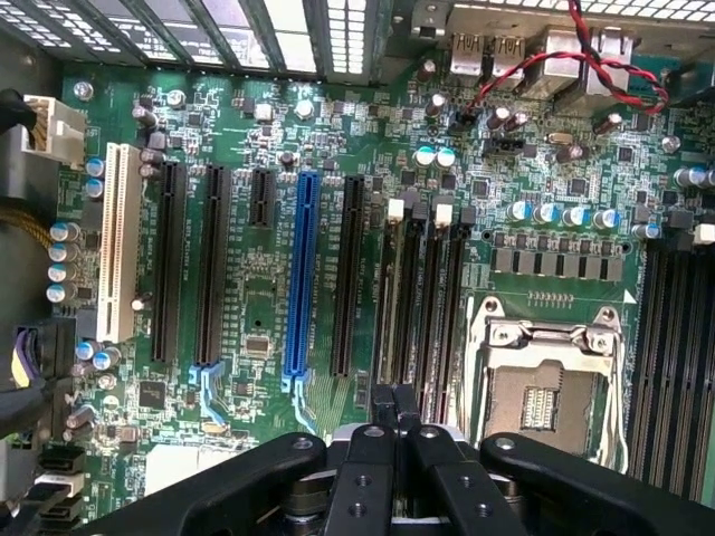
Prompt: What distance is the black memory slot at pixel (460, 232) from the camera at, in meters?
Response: 0.192

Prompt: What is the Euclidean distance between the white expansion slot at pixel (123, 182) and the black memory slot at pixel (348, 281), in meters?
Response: 0.104

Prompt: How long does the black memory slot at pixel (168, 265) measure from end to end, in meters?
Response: 0.088

